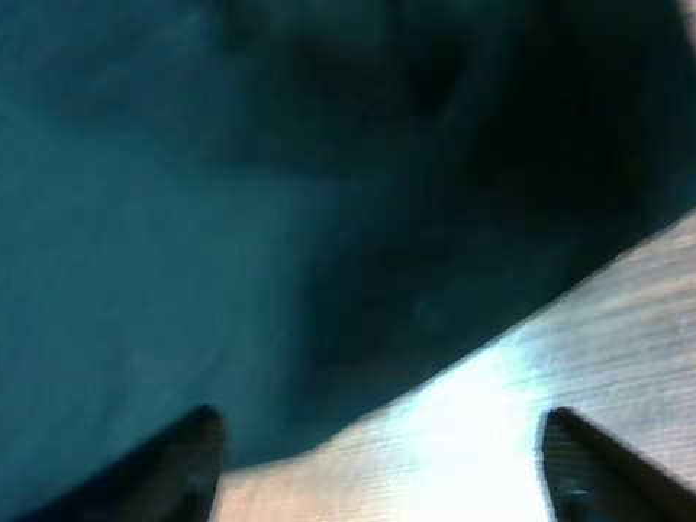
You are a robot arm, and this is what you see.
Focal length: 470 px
Pointing the fingers straight at the garment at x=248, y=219 calls for a shift of 4 cm to the left and 3 cm up.
From the lens, the garment is about 13 cm away.
